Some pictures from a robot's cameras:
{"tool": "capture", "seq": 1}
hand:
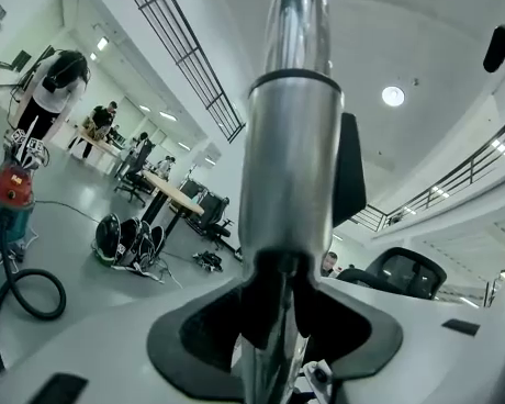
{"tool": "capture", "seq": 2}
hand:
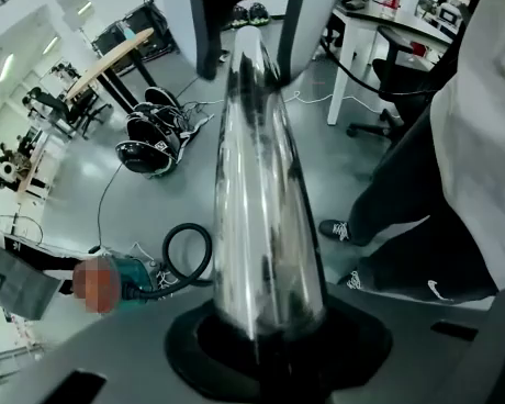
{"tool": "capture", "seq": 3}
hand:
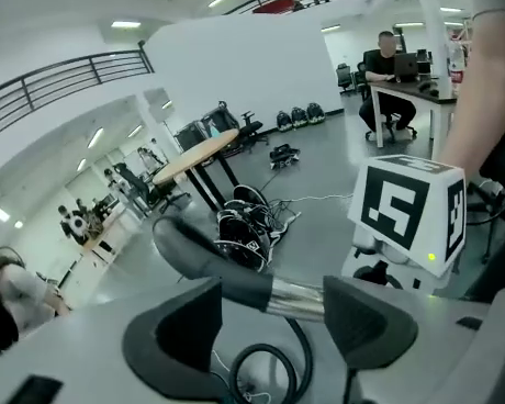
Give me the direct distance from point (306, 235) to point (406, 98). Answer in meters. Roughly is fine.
Around 1.2 meters.

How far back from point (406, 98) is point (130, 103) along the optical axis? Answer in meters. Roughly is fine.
Estimated 2.6 meters.

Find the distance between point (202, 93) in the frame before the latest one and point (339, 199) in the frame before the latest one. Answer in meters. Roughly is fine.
Around 1.7 meters, point to point.

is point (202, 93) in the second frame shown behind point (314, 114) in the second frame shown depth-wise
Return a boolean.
True

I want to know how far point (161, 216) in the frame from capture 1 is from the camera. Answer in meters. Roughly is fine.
Roughly 3.5 meters.

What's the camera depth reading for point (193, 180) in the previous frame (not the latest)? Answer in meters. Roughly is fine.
1.2 meters.

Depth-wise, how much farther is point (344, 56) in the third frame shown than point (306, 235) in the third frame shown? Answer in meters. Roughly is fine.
2.8 meters behind.

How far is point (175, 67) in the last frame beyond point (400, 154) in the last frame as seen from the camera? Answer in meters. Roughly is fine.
I'd say 2.0 meters.

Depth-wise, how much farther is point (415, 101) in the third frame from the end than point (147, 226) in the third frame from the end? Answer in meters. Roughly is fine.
Roughly 1.3 meters farther from the camera.

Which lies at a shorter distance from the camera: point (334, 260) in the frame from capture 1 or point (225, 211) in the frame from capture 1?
That would be point (334, 260) in the frame from capture 1.

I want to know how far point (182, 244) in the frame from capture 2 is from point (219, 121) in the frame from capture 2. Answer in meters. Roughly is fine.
Approximately 1.0 meters.

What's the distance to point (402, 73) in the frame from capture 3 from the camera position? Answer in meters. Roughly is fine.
Around 0.8 meters.

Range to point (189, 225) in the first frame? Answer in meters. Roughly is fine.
Around 4.3 meters.

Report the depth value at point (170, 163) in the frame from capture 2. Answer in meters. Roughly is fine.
Close to 1.2 meters.

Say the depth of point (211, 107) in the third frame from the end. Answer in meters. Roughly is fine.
4.8 meters from the camera.

